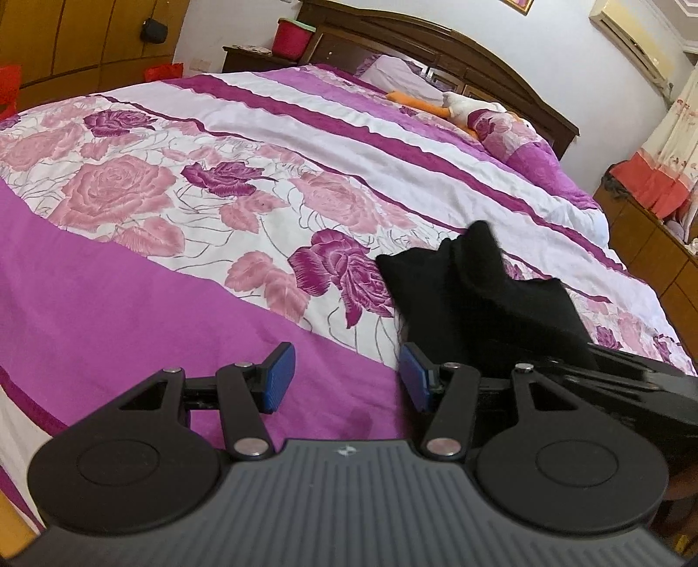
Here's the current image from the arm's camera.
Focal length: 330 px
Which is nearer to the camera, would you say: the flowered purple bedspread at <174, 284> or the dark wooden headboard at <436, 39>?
The flowered purple bedspread.
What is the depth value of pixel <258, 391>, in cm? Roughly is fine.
About 10cm.
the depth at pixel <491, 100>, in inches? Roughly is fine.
About 71in.
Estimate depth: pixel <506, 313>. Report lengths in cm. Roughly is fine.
About 19cm.
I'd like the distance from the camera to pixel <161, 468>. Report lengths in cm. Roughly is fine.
About 5cm.
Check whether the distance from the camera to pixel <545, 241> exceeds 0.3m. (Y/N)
Y.
